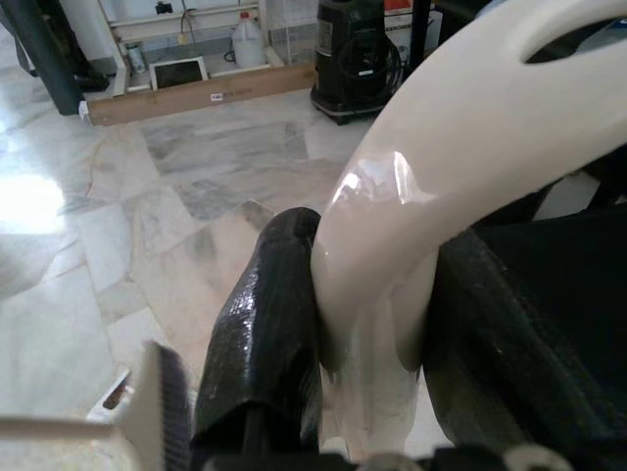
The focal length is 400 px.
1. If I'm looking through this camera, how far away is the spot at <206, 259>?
roughly 41.3 in
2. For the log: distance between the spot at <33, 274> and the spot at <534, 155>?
roughly 49.5 in
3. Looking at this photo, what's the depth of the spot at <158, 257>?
roughly 41.9 in
